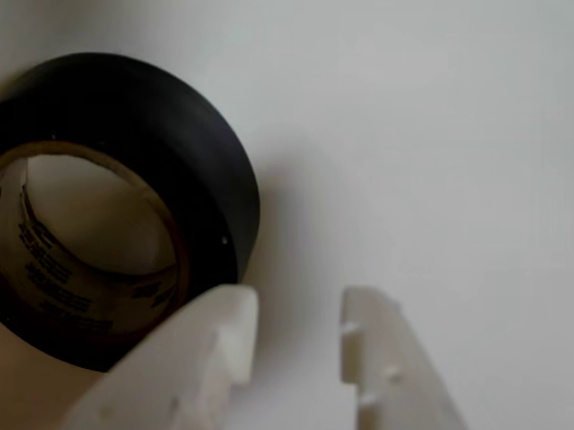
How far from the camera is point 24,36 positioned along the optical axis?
0.108 metres

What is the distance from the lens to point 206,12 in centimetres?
10.6

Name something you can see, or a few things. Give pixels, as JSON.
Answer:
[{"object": "white table", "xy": [483, 128]}]

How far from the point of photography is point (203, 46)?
0.356 feet

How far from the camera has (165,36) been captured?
10.8 centimetres

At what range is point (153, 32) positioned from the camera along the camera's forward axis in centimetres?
10.8

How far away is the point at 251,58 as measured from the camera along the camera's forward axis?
10.9 cm
